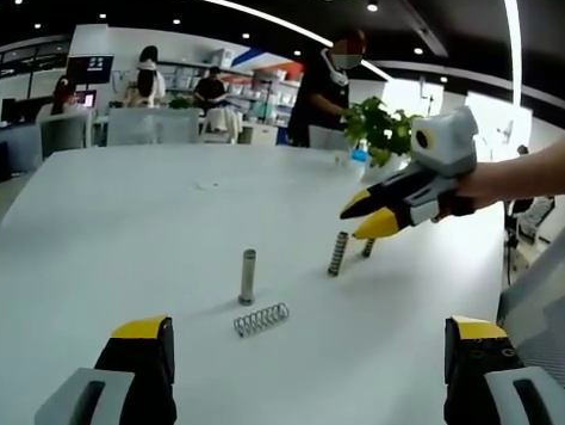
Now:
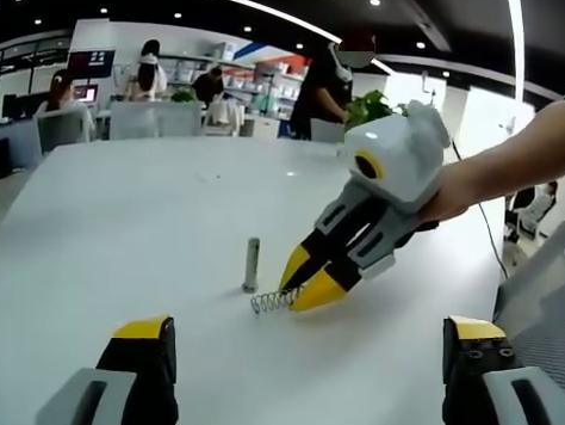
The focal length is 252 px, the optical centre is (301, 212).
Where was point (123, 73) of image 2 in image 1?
[122, 79]
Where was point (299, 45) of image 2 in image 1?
[297, 52]
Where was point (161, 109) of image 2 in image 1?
[160, 115]
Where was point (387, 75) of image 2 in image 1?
[385, 82]
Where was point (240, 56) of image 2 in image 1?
[238, 63]
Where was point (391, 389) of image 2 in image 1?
[393, 397]
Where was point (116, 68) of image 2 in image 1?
[115, 74]
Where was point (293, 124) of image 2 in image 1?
[291, 131]
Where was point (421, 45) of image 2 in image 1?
[418, 51]
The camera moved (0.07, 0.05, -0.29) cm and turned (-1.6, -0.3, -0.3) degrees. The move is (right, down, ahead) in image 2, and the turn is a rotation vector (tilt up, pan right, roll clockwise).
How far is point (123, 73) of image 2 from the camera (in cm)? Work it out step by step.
Same point in image 1: (122, 79)
Lens distortion: too large to triangulate
Depth ≈ 313.3 cm
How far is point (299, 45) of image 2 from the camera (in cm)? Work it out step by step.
Same point in image 1: (297, 52)
Lens distortion: too large to triangulate
Depth ≈ 440.9 cm
